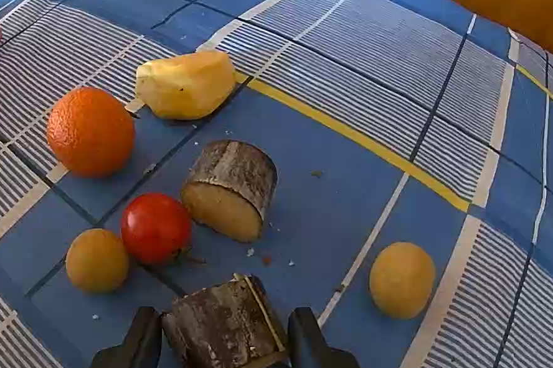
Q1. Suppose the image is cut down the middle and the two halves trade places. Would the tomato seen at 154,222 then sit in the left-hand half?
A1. no

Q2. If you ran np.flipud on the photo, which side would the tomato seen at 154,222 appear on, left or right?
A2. left

